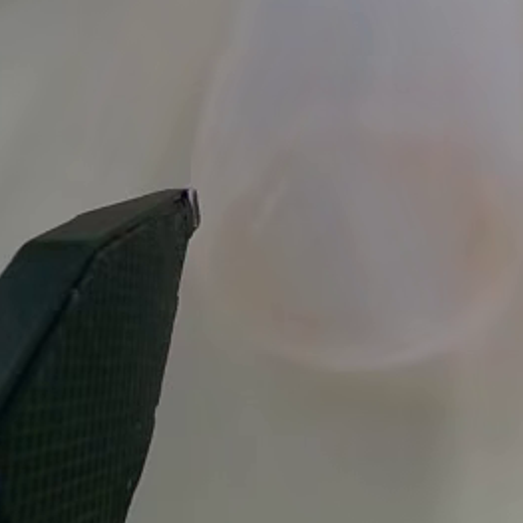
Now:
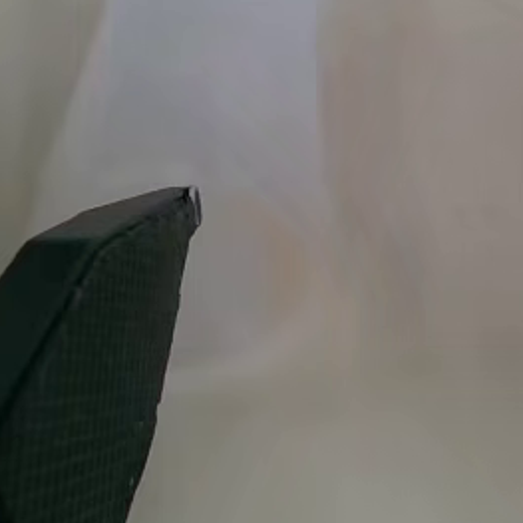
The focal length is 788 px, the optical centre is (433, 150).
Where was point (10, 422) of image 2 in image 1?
on the gripper
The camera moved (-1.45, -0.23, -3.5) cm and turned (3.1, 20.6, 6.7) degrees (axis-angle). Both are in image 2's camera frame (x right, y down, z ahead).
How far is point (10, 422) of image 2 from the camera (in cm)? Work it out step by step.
In image 1: it moves with the camera, so can't triangulate
Depth ≈ 5.6 cm
